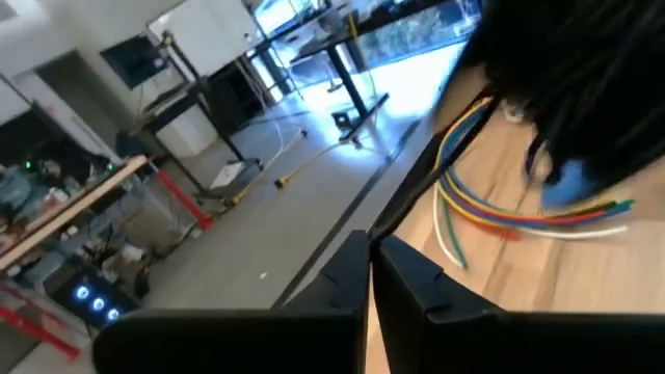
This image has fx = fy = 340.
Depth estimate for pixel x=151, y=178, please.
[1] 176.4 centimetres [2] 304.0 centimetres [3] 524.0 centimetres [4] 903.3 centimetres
[2] 304.0 centimetres
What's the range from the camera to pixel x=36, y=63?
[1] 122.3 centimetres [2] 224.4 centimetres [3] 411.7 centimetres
[3] 411.7 centimetres
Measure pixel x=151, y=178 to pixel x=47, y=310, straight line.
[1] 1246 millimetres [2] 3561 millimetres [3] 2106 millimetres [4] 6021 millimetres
[1] 1246 millimetres
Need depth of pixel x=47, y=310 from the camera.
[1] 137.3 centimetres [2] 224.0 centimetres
[2] 224.0 centimetres
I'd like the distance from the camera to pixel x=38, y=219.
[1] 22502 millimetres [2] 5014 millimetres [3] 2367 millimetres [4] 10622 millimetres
[3] 2367 millimetres
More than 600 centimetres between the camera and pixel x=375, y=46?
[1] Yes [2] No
[2] No
